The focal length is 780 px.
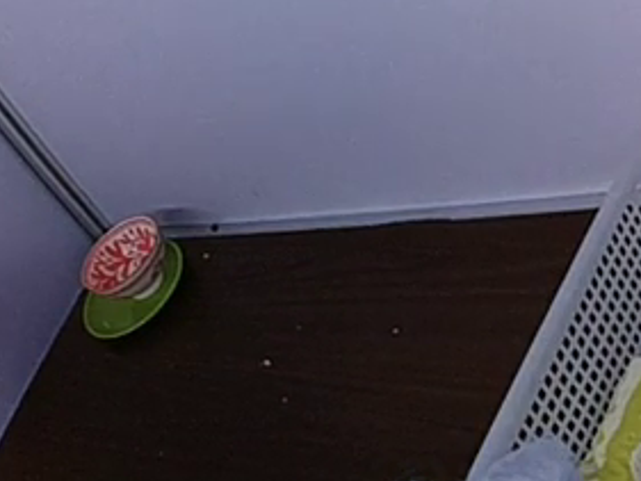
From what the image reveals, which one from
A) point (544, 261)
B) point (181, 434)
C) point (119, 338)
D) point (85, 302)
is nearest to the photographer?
point (544, 261)

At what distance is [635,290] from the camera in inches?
21.69

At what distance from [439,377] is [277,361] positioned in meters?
0.178

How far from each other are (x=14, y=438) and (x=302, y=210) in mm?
447

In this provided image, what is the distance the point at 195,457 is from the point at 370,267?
257mm

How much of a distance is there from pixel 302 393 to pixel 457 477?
7.44 inches

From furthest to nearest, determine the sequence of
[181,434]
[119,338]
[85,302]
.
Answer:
[85,302] > [119,338] > [181,434]

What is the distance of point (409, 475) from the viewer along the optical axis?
1.962 feet

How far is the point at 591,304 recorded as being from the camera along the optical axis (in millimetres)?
520

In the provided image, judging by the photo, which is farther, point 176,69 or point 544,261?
point 176,69

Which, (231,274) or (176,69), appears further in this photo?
(231,274)

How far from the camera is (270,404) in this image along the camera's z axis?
72.1 centimetres

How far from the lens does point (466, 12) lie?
2.012 ft

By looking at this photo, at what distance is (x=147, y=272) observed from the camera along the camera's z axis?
2.895 feet

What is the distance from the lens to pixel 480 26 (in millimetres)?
617

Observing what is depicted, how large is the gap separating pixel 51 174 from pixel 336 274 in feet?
1.540

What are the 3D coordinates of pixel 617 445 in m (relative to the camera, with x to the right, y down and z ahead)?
(0.184, 0.135, 0.459)

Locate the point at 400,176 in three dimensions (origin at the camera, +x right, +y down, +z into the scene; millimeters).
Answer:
(82, -66, 794)

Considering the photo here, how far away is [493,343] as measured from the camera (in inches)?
25.38

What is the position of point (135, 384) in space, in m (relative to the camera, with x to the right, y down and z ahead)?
(-0.206, 0.159, 0.833)

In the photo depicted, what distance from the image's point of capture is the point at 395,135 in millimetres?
753

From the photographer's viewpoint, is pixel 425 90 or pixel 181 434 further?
pixel 181 434

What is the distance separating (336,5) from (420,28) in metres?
0.079
